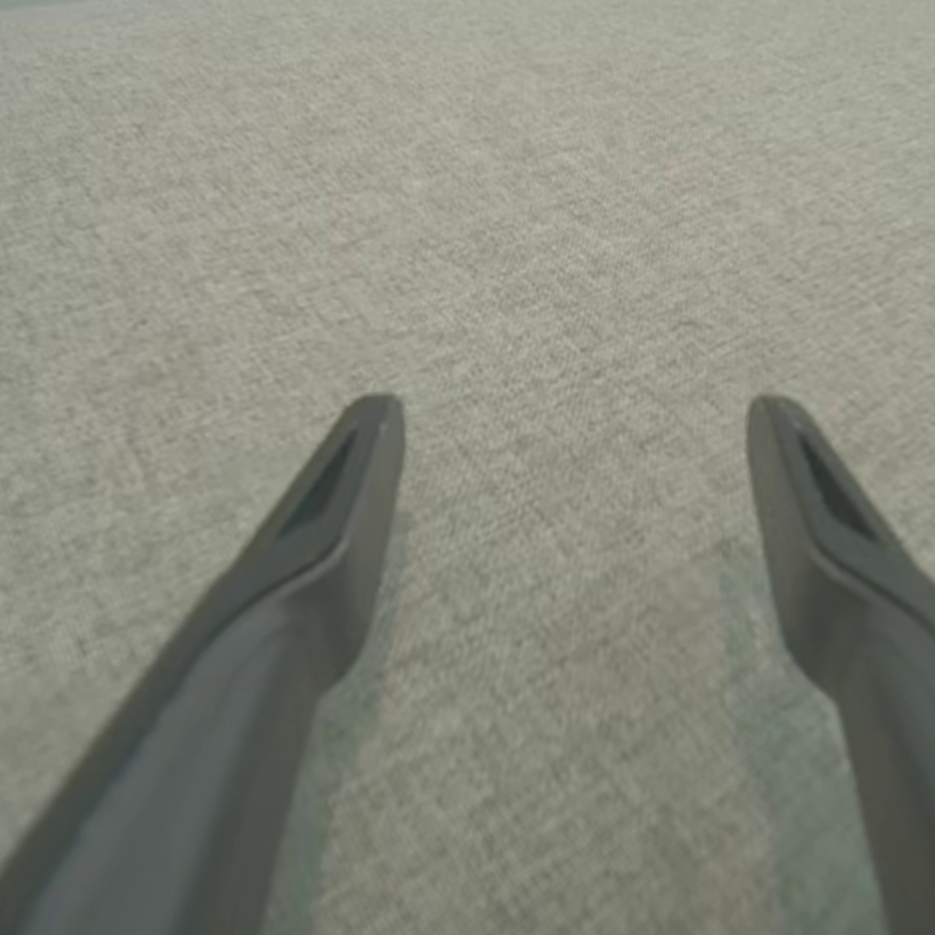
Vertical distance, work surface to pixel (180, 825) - 1.0 inches.
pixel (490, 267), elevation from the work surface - 0.0 inches.
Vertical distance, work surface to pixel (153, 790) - 1.0 inches.
